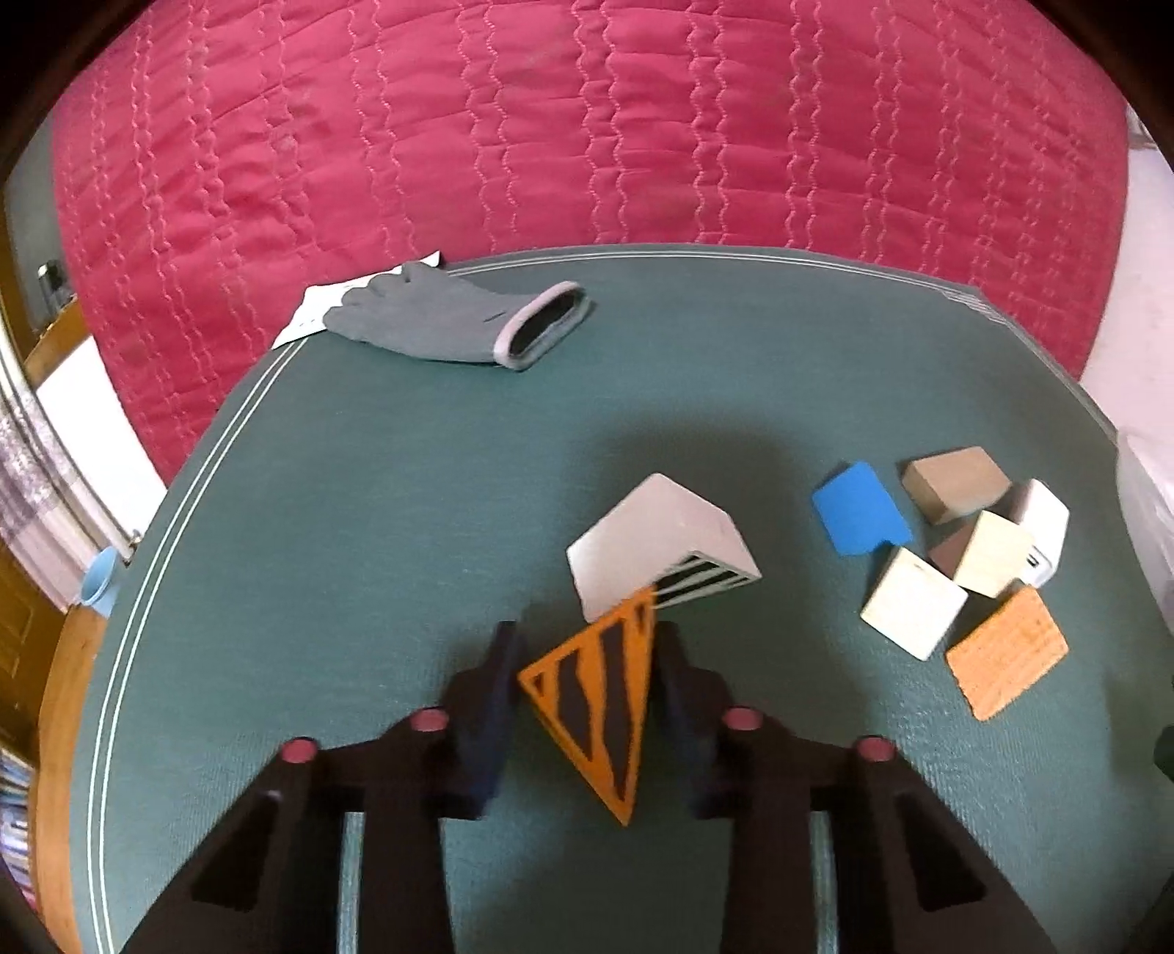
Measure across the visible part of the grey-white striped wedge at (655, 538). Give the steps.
True size ≈ 3.8 cm
Edges: (639, 484), (675, 605)
Size in the image = √((675 - 639)² + (605 - 484)²) = 126 px
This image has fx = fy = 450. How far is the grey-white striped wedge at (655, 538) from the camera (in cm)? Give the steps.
Depth = focal length · true size / size in the image = 450 · 3.8 / 126 = 13.6 cm
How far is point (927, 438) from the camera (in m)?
0.18
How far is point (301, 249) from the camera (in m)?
0.33
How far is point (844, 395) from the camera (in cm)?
20.7
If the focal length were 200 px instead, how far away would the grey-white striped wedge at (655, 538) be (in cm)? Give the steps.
Depth = focal length · true size / size in the image = 200 · 3.8 / 126 = 6.0 cm
